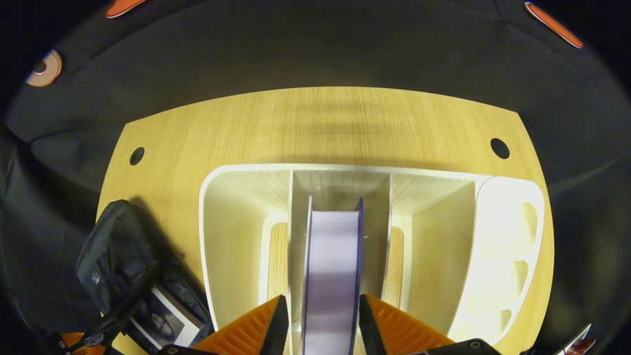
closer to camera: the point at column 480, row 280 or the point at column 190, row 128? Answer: the point at column 480, row 280
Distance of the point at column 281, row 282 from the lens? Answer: 29.9 centimeters
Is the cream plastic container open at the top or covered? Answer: It is open at the top.
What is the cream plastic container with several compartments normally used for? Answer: Storing and organizing items
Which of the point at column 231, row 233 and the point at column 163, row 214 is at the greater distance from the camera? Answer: the point at column 163, row 214
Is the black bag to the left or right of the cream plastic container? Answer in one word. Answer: Left
